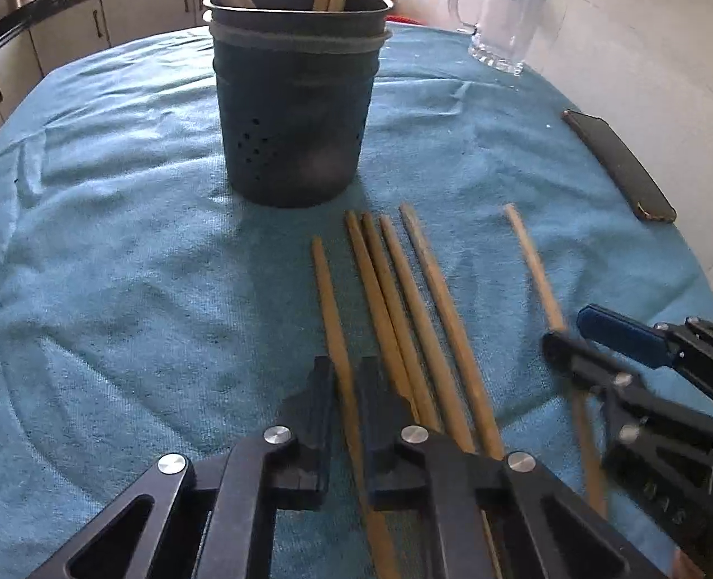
Q: Tell me how far into the scene the blue cloth @ (97, 270) sits, measured from the camera. Use millimetres.
A: 135 millimetres
Q: Estimate the camera's range to the dark perforated holder @ (292, 129). Use millimetres.
A: 130 millimetres
Q: Which has the larger depth value, the spot at (418, 225) or the spot at (175, 252)?
A: The spot at (418, 225)
